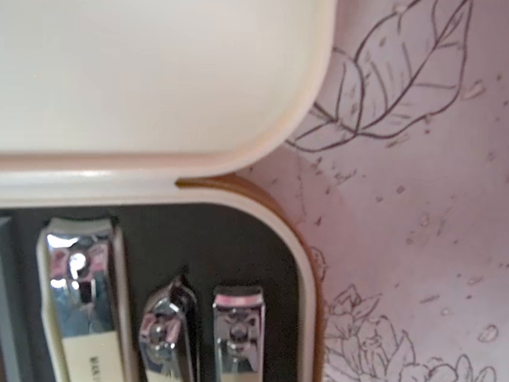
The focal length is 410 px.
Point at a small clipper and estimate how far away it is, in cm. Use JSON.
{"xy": [238, 306], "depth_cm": 10.1}
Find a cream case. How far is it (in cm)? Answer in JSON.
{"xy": [44, 18], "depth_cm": 8.0}
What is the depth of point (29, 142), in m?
0.087
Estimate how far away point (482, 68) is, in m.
0.109
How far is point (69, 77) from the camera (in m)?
0.084
